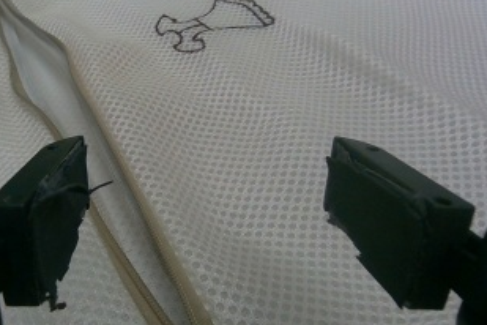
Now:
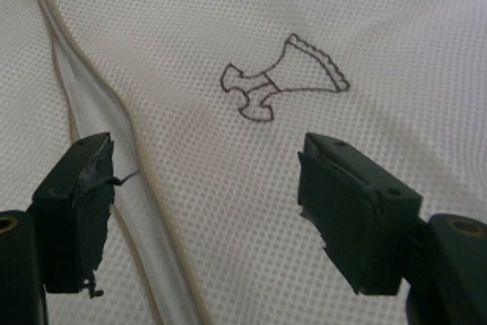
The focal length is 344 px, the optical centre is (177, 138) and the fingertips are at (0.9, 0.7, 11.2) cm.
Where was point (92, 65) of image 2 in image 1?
[35, 25]
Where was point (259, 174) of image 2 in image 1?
[195, 90]
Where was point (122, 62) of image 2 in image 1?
[63, 23]
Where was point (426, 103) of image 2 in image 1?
[346, 23]
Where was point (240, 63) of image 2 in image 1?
[173, 14]
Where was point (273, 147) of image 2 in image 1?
[207, 68]
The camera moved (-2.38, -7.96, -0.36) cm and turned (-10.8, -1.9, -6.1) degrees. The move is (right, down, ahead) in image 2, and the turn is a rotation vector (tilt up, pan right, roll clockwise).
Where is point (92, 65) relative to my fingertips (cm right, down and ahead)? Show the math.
Match in image 1: (35, 25)
Lens distortion: small
Without the rotation = (35, 25) rotated by (10.8, 1.9, 6.1) degrees = (53, -66)
Disparity in y = -66 − 65 = -131 px
Pixels from centre = -66 − 138 = -204 px
Depth = (focal length × move down − pixels from centre × move ahead) ÷ disparity = (344 × (-7.96) − (-204) × (-0.36)) ÷ (-131) = (-2738.24 − 73.44) ÷ (-131) = -2811.68 ÷ (-131) = 21.5 cm
Right of the camera = (x − centre x) × depth ÷ focal length = (92 − 177) × 21.5 ÷ 344 = -5.3 cm
Down from the camera = (y − centre y) × depth ÷ focal length = (65 − 138) × 21.5 ÷ 344 = -4.6 cm
From the fingertips = (right, down, depth) − fingertips = (-5.3, -4.6, 21.5) − (0.9, 0.7, 11.2) = (-6.2, -5.3, 10.3) cm
If I closed now, would that point be between the fingertips? no
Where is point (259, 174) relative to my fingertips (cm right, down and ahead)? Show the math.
Match in image 1: (195, 90)
Lens distortion: small
Without the rotation = (195, 90) rotated by (10.8, 1.9, 6.1) degrees = (216, 24)
Disparity in y = 24 − 174 = -150 px
Pixels from centre = 24 − 138 = -114 px
Depth = (focal length × move down − pixels from centre × move ahead) ÷ disparity = (344 × (-7.96) − (-114) × (-0.36)) ÷ (-150) = (-2738.24 − 41.04) ÷ (-150) = -2779.28 ÷ (-150) = 18.5 cm
Right of the camera = (x − centre x) × depth ÷ focal length = (259 − 177) × 18.5 ÷ 344 = 4.4 cm
Down from the camera = (y − centre y) × depth ÷ focal length = (174 − 138) × 18.5 ÷ 344 = 1.9 cm
From the fingertips = (right, down, depth) − fingertips = (4.4, 1.9, 18.5) − (0.9, 0.7, 11.2) = (3.5, 1.2, 7.3) cm
If I closed now, would that point be between the fingertips? no
